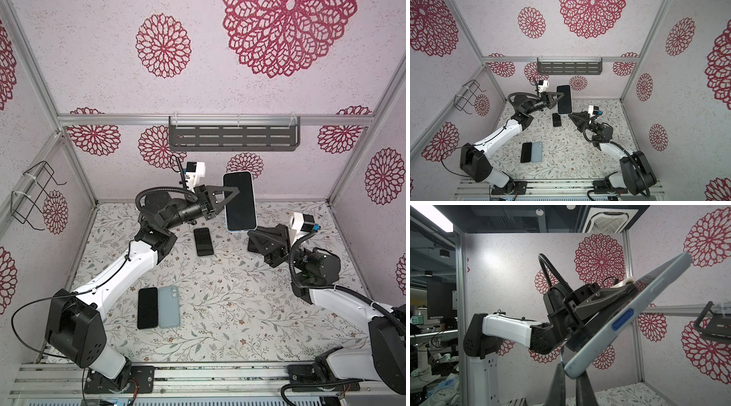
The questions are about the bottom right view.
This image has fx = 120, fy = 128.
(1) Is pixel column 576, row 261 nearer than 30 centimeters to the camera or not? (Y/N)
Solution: N.
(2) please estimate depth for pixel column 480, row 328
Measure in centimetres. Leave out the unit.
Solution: 36.4
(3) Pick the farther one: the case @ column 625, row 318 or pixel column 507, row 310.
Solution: pixel column 507, row 310
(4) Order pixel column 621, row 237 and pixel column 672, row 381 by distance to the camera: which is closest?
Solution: pixel column 672, row 381
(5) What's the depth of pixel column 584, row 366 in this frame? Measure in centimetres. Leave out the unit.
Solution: 8.3
